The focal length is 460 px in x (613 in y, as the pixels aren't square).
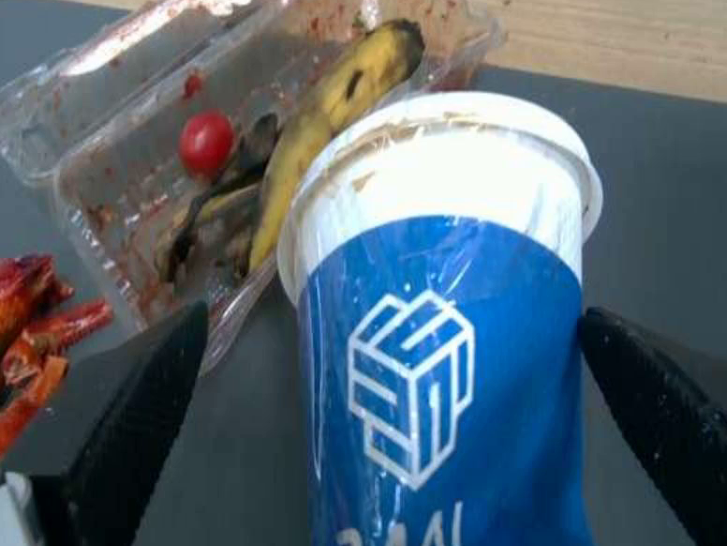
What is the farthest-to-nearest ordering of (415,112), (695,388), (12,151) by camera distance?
(12,151) > (415,112) > (695,388)

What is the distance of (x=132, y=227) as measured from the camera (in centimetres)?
18.9

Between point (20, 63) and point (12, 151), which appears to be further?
point (20, 63)

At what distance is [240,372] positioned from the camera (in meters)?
0.171

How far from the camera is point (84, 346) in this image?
17.7 cm

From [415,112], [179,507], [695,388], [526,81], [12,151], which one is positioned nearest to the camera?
[695,388]

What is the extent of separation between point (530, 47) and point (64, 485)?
269 mm

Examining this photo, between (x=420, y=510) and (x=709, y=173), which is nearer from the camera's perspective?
(x=420, y=510)

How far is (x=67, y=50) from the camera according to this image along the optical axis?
27.6cm

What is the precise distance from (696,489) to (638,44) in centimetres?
23.7

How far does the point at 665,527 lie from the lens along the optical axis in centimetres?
14.1

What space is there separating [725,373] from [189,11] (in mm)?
264

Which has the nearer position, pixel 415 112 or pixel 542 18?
pixel 415 112

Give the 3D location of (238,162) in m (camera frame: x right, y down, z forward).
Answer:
(-0.052, -0.034, 0.189)

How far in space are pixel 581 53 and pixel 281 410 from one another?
220 millimetres

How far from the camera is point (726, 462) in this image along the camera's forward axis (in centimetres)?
7.6

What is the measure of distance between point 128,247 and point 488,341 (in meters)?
0.151

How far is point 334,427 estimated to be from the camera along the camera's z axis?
0.103 m

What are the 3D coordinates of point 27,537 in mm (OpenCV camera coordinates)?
(-48, 28, 62)

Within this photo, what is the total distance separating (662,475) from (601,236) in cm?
11.8

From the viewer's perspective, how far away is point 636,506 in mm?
145

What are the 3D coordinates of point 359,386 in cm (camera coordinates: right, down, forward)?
(-0.1, 1.9, 10.1)

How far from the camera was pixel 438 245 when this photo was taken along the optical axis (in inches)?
4.07
